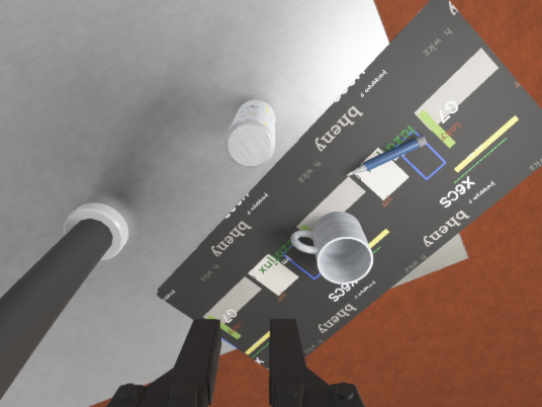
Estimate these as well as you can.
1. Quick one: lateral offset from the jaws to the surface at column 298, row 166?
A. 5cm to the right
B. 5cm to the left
A
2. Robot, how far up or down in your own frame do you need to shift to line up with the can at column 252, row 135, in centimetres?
1cm up
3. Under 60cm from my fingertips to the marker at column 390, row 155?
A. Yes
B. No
A
